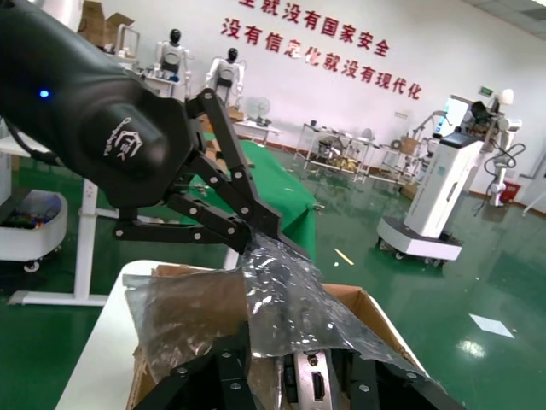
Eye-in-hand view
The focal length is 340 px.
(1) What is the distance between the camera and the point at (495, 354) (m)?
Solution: Estimated at 2.07 m.
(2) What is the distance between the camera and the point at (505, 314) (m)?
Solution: Estimated at 2.65 m.
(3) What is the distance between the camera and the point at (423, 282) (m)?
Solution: Estimated at 2.79 m.
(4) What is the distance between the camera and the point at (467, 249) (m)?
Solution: Estimated at 4.02 m.
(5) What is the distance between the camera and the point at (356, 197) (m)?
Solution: Estimated at 4.91 m.
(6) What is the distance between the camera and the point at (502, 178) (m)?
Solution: Estimated at 2.80 m.
